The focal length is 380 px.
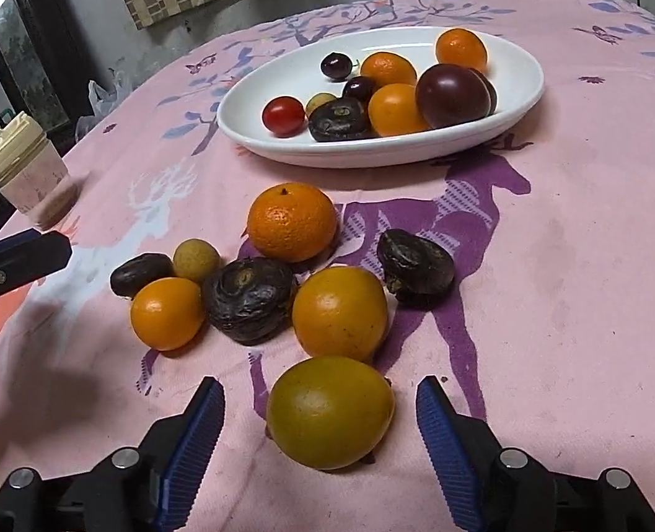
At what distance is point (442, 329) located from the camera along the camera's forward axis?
0.149 metres

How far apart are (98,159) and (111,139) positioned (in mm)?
54

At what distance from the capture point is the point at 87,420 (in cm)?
15.9

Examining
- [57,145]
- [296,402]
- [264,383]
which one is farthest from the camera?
[57,145]

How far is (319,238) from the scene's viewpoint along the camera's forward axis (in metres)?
0.180

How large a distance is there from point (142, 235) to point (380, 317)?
8.00 inches

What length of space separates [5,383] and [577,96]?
1.604 feet

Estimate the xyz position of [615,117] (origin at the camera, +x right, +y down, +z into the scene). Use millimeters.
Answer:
(210, -112, 204)

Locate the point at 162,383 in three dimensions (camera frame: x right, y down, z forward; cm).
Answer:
(-7.9, 5.6, 16.5)

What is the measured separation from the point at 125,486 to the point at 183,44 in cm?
152.8

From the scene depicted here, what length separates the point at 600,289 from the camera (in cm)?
13.4

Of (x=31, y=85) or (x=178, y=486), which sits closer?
(x=178, y=486)

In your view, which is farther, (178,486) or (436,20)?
(436,20)

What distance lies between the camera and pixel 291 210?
0.176m

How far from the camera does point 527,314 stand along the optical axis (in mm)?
140

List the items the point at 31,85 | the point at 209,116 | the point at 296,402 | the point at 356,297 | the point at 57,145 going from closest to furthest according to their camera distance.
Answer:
1. the point at 296,402
2. the point at 356,297
3. the point at 209,116
4. the point at 31,85
5. the point at 57,145

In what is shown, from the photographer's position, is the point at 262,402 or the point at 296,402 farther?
the point at 262,402

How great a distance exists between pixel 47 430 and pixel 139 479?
0.159m

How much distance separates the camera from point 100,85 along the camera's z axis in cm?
141.9

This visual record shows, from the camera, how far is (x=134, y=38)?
120.3 cm

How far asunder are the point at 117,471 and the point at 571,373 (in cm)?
14.7

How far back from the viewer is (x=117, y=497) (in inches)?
2.26

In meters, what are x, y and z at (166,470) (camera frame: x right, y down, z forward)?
(-0.036, 0.045, 0.070)
